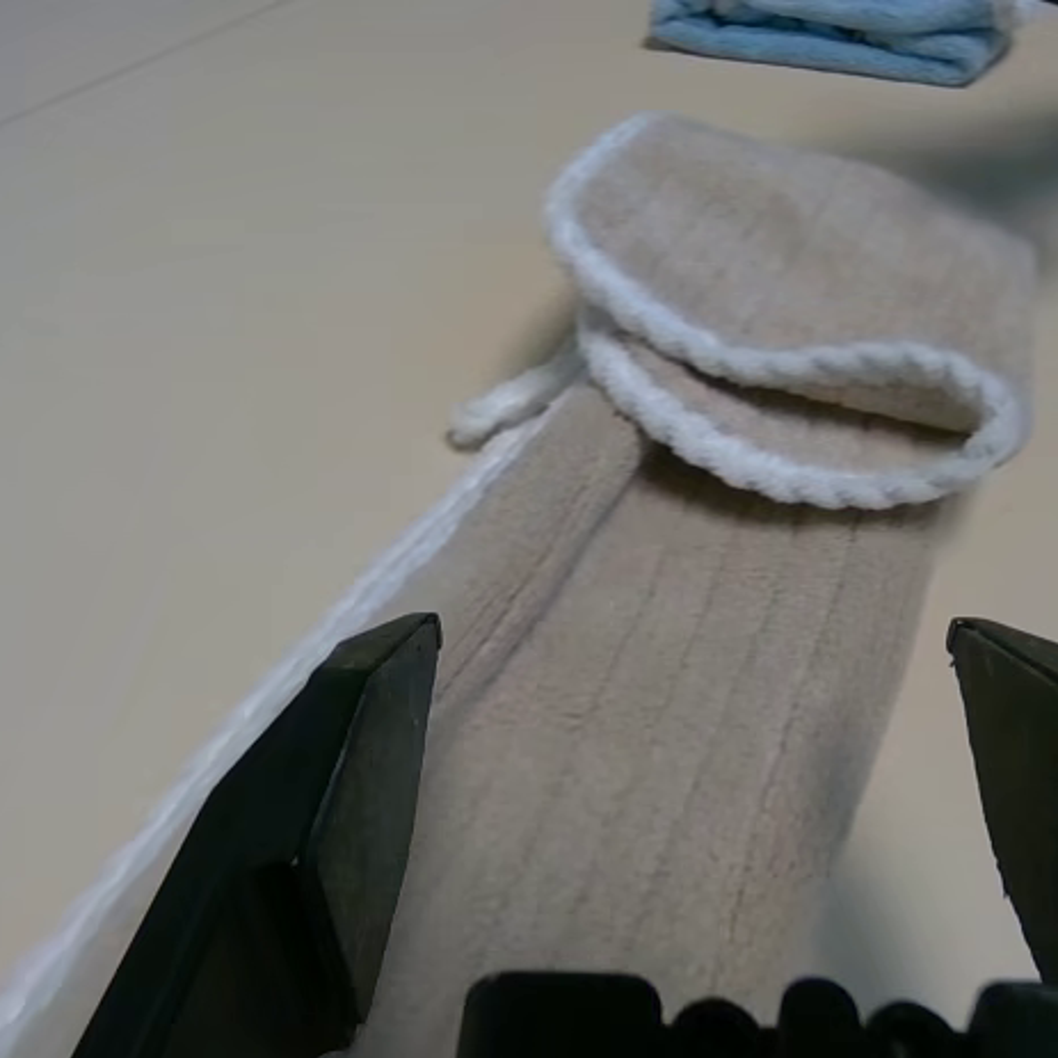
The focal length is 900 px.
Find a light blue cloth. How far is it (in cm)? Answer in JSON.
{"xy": [947, 44], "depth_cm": 38.8}
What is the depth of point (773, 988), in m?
0.136
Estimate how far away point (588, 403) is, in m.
0.206
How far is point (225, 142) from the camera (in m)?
0.352
